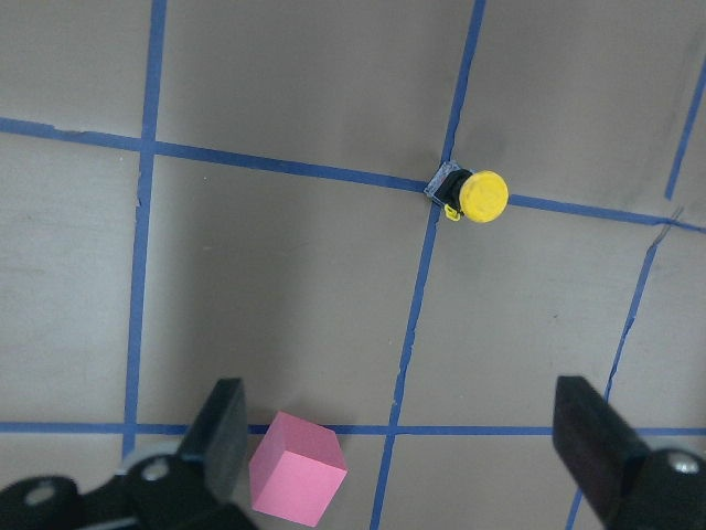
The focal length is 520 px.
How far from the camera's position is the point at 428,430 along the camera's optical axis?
1.698 feet

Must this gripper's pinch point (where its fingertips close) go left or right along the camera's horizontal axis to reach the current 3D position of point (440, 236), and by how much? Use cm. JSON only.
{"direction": "right", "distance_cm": 5.9}

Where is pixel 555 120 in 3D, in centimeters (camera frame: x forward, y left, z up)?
(46.1, -17.3, 12.7)

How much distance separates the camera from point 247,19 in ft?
1.25

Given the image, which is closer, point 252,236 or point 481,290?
point 252,236

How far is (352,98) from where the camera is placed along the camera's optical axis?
1.357 feet

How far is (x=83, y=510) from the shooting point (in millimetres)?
96

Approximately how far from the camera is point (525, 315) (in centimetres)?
50.9

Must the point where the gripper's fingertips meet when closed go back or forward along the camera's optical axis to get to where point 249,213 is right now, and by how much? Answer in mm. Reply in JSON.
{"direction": "forward", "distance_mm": 259}

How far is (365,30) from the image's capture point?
1.318 feet

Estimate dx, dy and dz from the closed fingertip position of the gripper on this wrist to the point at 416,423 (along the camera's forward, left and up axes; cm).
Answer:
(35.3, -4.3, -12.1)

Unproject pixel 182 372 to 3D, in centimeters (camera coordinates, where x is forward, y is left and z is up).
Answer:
(44.1, 15.3, -9.4)

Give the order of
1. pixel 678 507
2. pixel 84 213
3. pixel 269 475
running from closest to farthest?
pixel 678 507, pixel 84 213, pixel 269 475

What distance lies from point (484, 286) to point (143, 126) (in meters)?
0.32

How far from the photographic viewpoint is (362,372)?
482 mm

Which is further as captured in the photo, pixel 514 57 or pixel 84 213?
pixel 514 57

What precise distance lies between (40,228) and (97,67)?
12.6cm

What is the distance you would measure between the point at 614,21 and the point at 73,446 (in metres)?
0.59

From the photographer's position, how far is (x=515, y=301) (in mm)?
502

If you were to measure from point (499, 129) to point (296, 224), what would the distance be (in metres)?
0.20

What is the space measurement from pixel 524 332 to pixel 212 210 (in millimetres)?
320

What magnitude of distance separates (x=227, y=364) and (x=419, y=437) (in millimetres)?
207

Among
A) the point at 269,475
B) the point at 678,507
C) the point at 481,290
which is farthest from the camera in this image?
the point at 481,290

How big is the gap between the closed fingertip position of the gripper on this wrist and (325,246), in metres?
0.29

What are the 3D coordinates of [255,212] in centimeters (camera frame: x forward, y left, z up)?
(41.9, 8.7, 4.1)

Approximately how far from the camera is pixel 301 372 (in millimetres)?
467

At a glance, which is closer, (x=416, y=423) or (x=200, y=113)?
(x=200, y=113)
